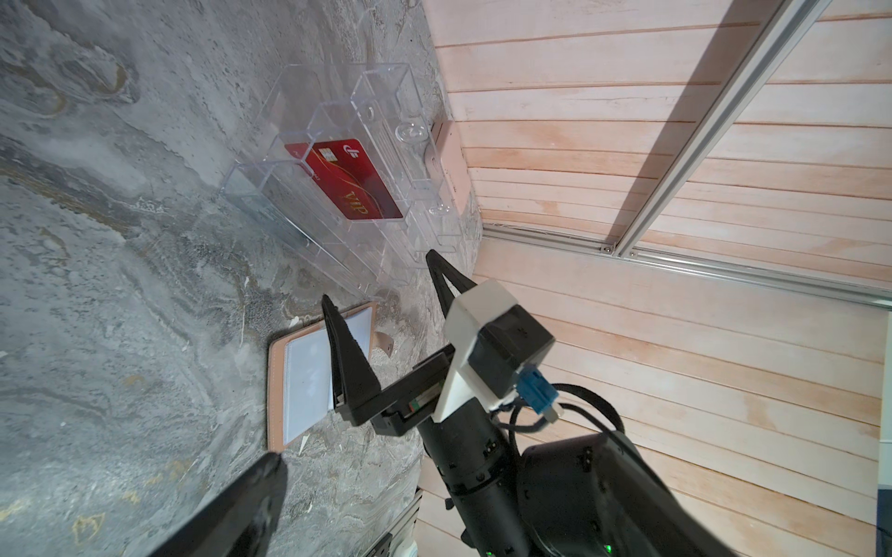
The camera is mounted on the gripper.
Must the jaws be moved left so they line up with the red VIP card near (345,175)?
Yes.
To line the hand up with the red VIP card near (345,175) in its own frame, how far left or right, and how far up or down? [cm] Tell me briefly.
Go 6.6 centimeters to the left and 5.3 centimeters up.
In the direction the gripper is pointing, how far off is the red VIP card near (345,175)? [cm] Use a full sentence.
In the pointing direction, the distance still to close between the jaws and the red VIP card near (345,175) is 16.9 centimeters.
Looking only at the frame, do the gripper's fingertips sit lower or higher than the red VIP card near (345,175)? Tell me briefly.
The gripper's fingertips are lower in the frame.
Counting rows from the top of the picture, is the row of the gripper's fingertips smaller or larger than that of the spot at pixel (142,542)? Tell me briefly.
The row number is smaller for the gripper's fingertips.
